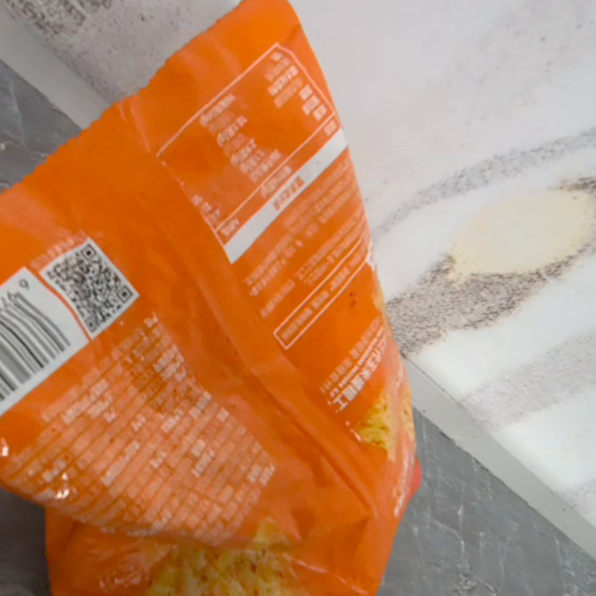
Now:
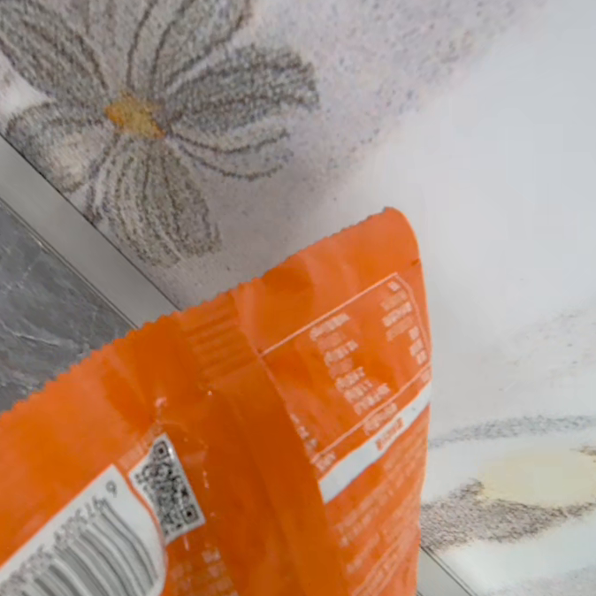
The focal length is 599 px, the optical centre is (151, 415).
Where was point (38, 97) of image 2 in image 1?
out of view
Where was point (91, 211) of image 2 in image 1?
out of view
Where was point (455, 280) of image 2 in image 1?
out of view
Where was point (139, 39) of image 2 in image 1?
out of view
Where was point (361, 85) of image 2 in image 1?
out of view
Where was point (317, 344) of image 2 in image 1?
moved
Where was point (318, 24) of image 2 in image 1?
out of view
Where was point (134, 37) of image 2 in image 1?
out of view
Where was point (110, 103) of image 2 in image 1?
out of view
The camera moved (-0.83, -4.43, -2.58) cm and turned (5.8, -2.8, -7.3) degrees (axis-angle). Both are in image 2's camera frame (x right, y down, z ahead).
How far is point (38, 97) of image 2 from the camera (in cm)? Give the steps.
In image 1: out of view, so can't triangulate
Depth ≈ 20.4 cm
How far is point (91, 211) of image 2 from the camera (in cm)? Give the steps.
In image 1: out of view, so can't triangulate
Depth ≈ 22.7 cm
